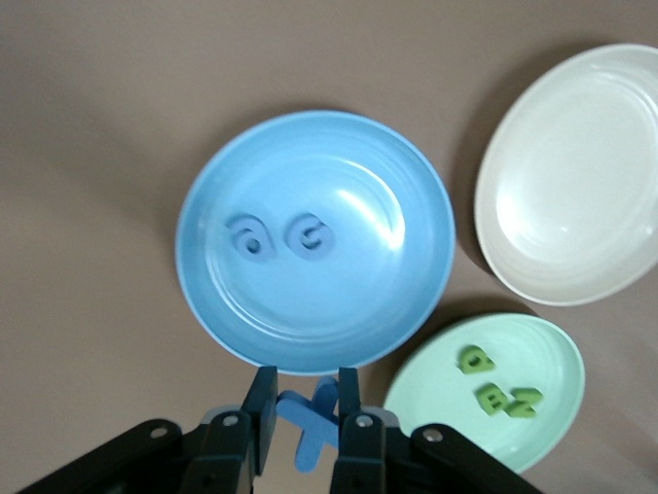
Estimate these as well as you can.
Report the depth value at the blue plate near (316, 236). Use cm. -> 29
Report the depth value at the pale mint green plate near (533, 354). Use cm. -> 37
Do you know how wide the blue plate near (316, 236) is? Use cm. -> 19
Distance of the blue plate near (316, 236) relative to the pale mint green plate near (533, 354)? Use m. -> 0.24
